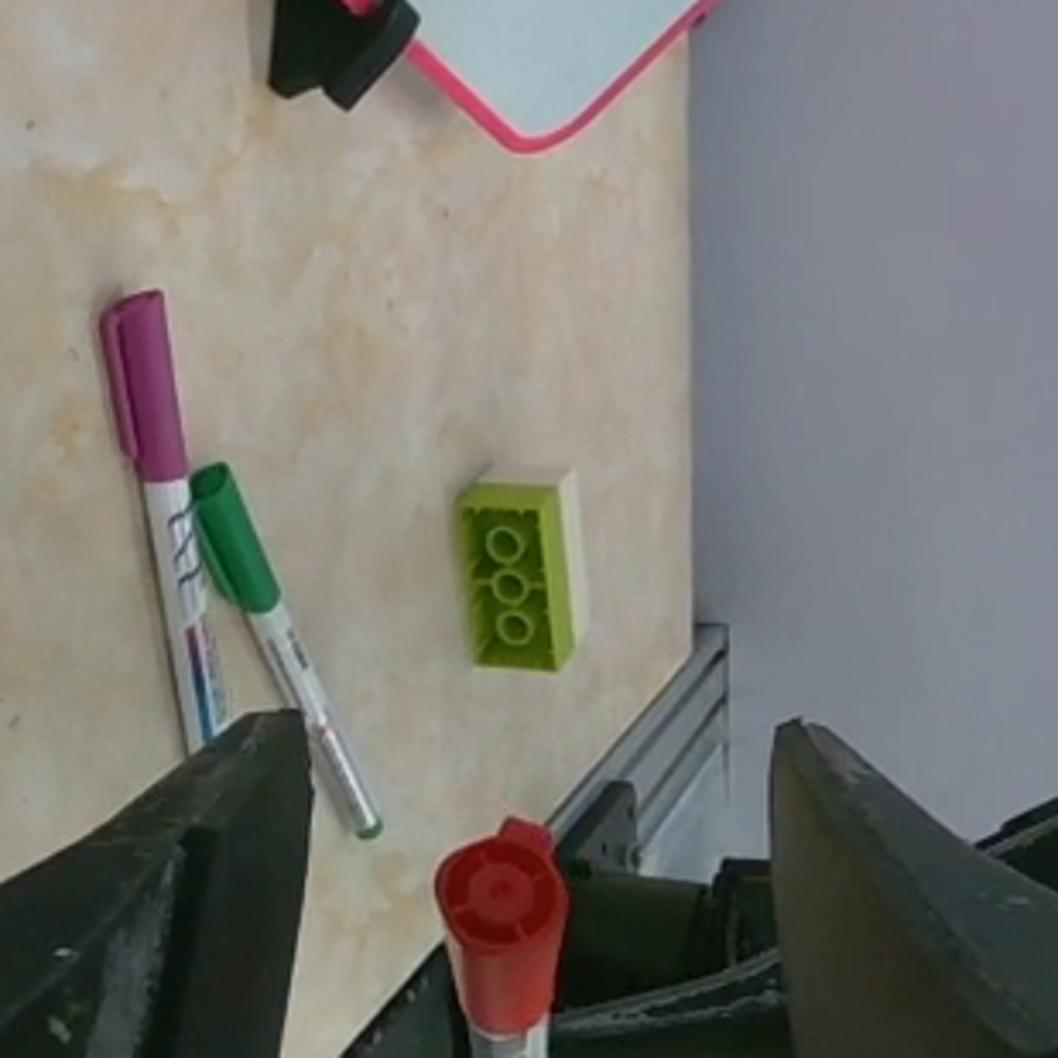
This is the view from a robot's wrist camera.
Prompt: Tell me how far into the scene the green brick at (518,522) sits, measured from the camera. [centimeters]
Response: 51.0

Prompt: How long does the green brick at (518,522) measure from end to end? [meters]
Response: 0.071

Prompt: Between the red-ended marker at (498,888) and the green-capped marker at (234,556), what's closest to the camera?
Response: red-ended marker

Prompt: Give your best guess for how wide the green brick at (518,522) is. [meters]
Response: 0.041

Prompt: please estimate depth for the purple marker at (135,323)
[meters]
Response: 0.320

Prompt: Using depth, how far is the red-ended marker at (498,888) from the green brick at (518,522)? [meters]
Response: 0.371

